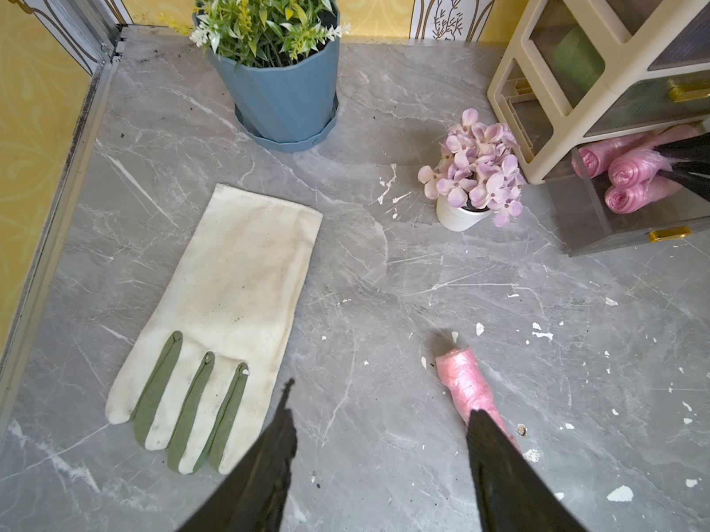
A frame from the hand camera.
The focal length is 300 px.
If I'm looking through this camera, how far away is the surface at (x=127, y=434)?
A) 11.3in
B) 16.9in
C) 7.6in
A
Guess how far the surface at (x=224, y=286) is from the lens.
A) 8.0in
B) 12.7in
B
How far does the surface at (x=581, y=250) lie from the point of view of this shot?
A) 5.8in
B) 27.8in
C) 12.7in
C
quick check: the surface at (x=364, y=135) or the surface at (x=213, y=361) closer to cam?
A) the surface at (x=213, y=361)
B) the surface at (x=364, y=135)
A
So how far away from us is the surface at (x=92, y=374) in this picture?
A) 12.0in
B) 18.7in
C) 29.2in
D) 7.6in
A
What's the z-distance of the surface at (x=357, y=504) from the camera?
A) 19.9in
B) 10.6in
B
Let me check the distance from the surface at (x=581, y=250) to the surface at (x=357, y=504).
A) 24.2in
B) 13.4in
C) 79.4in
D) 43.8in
B
